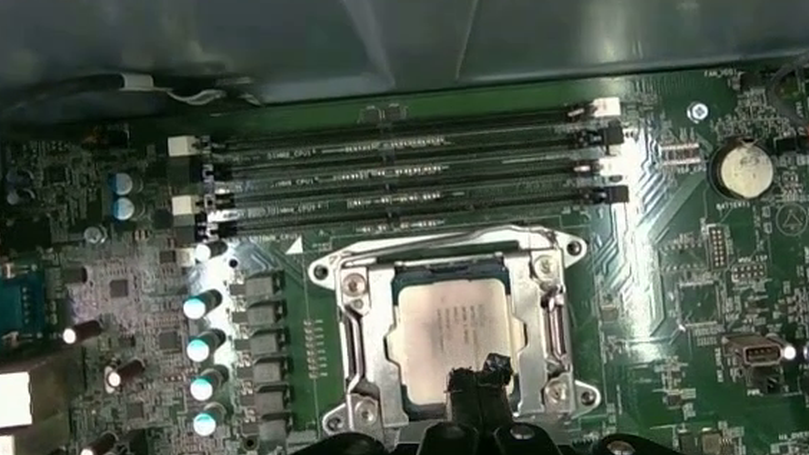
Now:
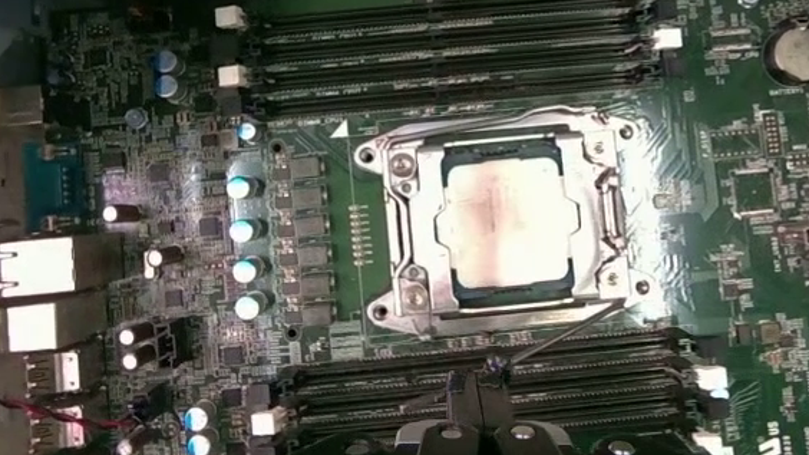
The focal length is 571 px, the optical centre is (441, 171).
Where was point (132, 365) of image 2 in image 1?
out of view
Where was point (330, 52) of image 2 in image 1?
[285, 170]
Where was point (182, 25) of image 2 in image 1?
[140, 142]
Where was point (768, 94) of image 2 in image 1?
[715, 207]
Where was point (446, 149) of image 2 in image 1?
[397, 268]
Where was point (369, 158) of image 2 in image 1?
[323, 274]
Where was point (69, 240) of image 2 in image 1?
[26, 374]
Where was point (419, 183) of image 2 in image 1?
[371, 300]
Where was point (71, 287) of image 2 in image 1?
[28, 421]
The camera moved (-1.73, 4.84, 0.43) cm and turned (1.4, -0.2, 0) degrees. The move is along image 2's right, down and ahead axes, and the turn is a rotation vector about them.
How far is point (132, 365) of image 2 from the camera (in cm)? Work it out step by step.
Match in image 1: out of view, so can't triangulate
Depth by eye ≈ 19.0 cm
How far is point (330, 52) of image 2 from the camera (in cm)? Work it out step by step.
Match in image 1: (285, 170)
Lens distortion: small
Corrected for the turn = (285, 170) rotated by (-1.4, 0.2, 0) degrees = (287, 184)
Disparity in y = 184 − 52 = 132 px
Pixels from centre = 184 − 171 = 13 px
Depth = (focal length × move down − pixels from centre × move ahead) / disparity = (571 × 4.84 − 13 × 0.43) / 132 = (2763.64 − 5.59) / 132 = 2758.05 / 132 = 20.9 cm
